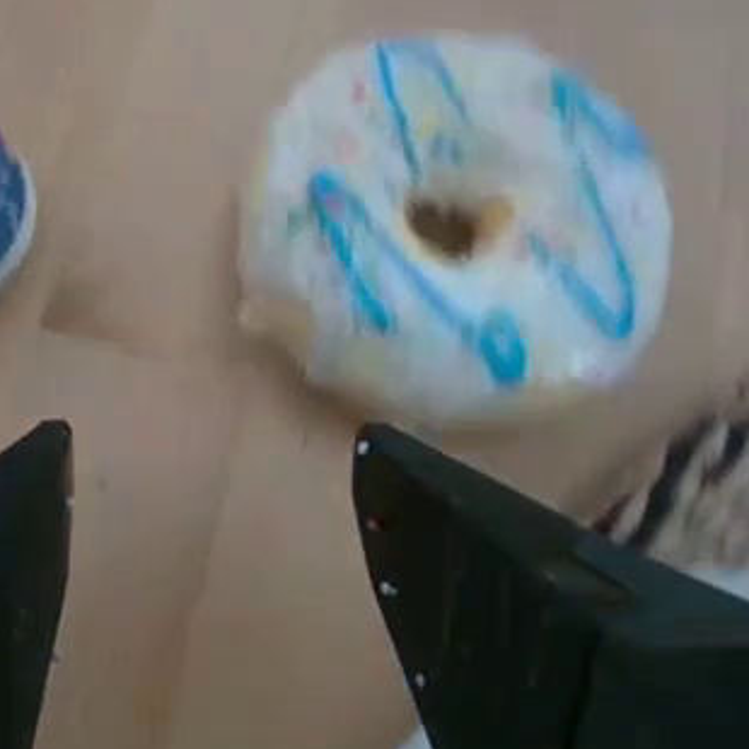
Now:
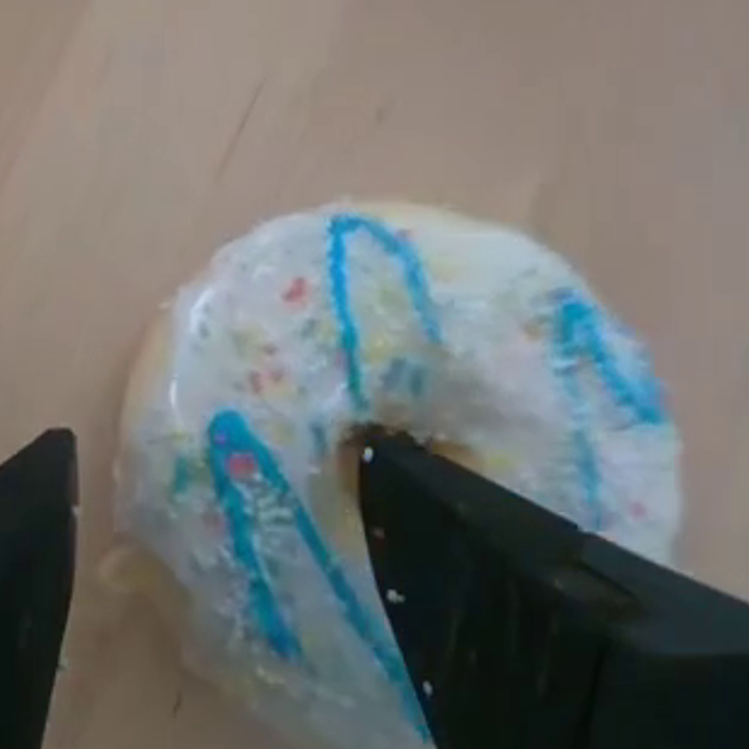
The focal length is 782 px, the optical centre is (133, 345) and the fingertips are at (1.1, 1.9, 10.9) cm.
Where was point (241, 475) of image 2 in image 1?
[337, 212]
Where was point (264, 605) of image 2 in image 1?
[366, 299]
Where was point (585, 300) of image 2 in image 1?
[575, 79]
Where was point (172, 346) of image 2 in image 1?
[274, 143]
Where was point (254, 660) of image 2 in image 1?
[364, 341]
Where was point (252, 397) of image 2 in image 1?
[336, 163]
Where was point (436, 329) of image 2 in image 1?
[464, 110]
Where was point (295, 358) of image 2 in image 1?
[365, 137]
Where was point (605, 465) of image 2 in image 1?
[603, 184]
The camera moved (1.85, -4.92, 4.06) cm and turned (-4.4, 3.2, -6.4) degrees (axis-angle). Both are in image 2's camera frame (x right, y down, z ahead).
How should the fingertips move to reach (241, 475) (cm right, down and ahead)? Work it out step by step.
Match in image 1: (337, 212)
Lens distortion: small
Corrected for the turn = (337, 212) rotated by (4.4, -3.2, 6.4) degrees = (311, 173)
Disparity in y = 173 − 475 = -302 px
Pixels from centre = 173 − 345 = -172 px
Depth = (focal length × move down − pixels from centre × move ahead) ÷ disparity = (782 × (-4.92) − (-172) × 4.06) ÷ (-302) = (-3847.44 − (-698.32)) ÷ (-302) = -3149.12 ÷ (-302) = 10.4 cm
Right of the camera = (x − centre x) × depth ÷ focal length = (241 − 133) × 10.4 ÷ 782 = 1.4 cm
Down from the camera = (y − centre y) × depth ÷ focal length = (475 − 345) × 10.4 ÷ 782 = 1.7 cm
Offset = (right, down, depth) − fingertips = (1.4, 1.7, 10.4) − (1.1, 1.9, 10.9) = (0.3, -0.2, -0.5) cm
Would the fingertips close on that exact spot? yes
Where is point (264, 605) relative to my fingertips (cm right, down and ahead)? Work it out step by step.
Match in image 1: (366, 299)
Lens distortion: small
Corrected for the turn = (366, 299) rotated by (4.4, -3.2, 6.4) degrees = (327, 263)
Disparity in y = 263 − 605 = -342 px
Pixels from centre = 263 − 345 = -82 px
Depth = (focal length × move down − pixels from centre × move ahead) ÷ disparity = (782 × (-4.92) − (-82) × 4.06) ÷ (-342) = (-3847.44 − (-332.92)) ÷ (-342) = -3514.52 ÷ (-342) = 10.3 cm
Right of the camera = (x − centre x) × depth ÷ focal length = (264 − 133) × 10.3 ÷ 782 = 1.7 cm
Down from the camera = (y − centre y) × depth ÷ focal length = (605 − 345) × 10.3 ÷ 782 = 3.4 cm
Offset = (right, down, depth) − fingertips = (1.7, 3.4, 10.3) − (1.1, 1.9, 10.9) = (0.6, 1.5, -0.6) cm
Would the fingertips close on that exact spot? maybe
